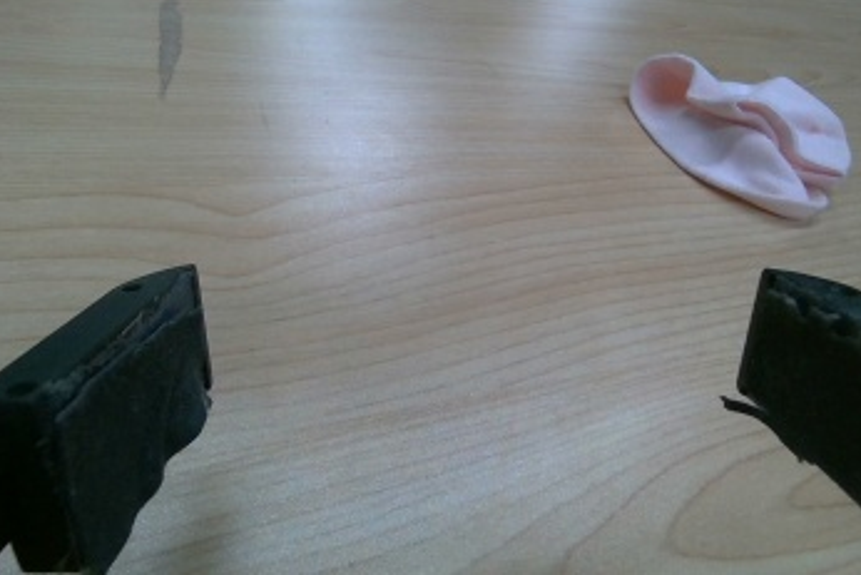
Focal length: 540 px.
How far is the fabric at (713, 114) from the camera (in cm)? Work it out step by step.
True size ≈ 9.8 cm
Edges: (636, 79), (844, 175)
Size in the image = √((844 − 636)² + (175 − 79)²) = 229 px
Distance = focal length × true size / size in the image = 540 × 9.8 / 229 = 23.1 cm
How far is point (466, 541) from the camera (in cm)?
11.1
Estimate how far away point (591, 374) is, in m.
0.15
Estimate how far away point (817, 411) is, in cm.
7.4
